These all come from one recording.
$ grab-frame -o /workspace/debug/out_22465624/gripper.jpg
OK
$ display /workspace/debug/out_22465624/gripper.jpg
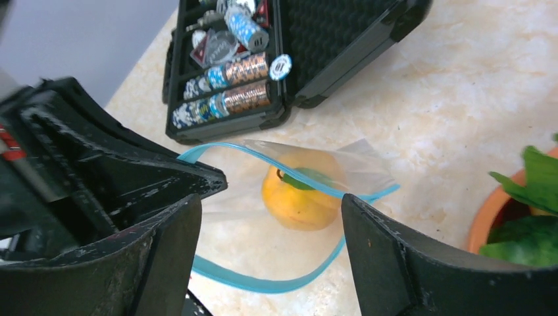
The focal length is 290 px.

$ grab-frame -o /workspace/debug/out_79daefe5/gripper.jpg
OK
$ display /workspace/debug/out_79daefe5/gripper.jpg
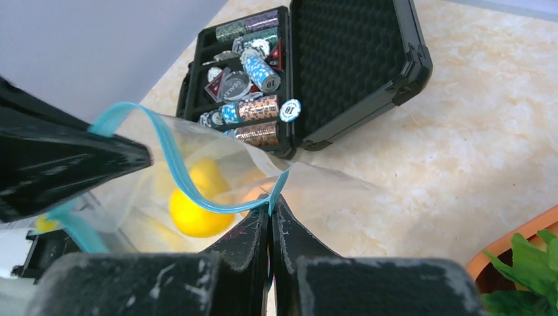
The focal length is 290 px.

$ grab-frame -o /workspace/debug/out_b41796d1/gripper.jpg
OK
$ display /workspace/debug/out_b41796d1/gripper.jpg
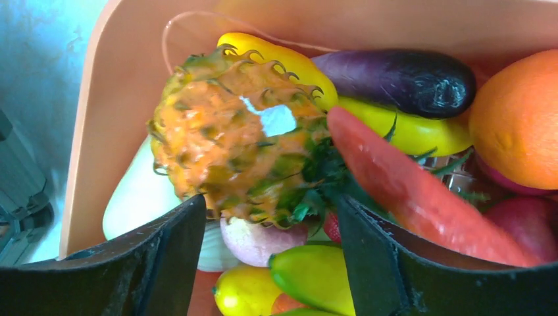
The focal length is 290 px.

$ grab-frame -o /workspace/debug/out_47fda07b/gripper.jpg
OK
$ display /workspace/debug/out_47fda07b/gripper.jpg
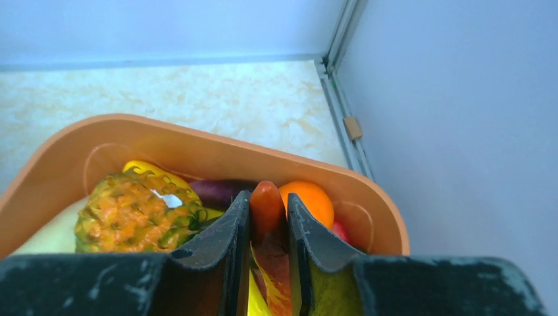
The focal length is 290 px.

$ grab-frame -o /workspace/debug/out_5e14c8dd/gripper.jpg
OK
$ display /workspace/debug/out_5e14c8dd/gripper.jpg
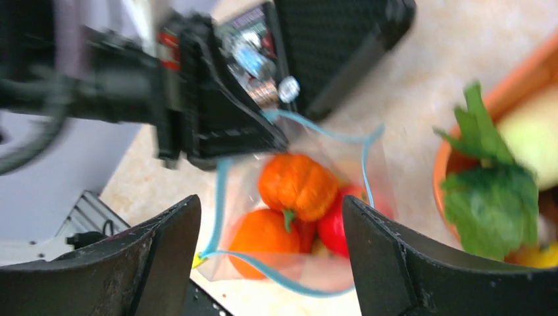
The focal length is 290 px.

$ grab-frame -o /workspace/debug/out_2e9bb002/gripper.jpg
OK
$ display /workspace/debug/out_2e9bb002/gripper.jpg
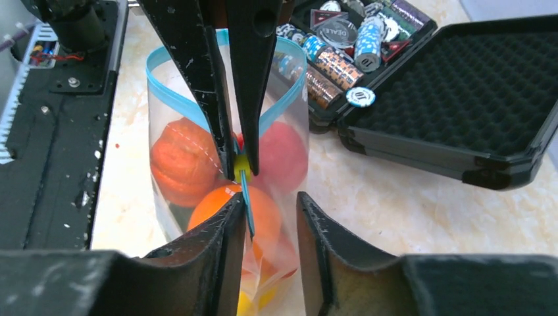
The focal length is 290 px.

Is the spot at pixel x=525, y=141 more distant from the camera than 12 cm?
Yes

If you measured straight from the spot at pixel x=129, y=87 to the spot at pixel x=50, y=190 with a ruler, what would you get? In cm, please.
17.9 cm

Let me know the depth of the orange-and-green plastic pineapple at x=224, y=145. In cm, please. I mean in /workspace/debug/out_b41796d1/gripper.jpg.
12.4 cm

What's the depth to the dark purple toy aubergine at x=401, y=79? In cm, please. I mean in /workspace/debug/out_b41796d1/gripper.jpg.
19.0 cm

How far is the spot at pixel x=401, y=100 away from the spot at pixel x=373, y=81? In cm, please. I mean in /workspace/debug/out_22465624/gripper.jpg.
5.3 cm

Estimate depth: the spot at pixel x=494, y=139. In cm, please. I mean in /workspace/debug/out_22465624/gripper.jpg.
34.5 cm

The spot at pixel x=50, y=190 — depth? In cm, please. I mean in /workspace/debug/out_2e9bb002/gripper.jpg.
34.5 cm

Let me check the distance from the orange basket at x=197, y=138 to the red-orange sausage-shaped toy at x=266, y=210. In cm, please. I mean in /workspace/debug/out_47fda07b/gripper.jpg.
21.1 cm

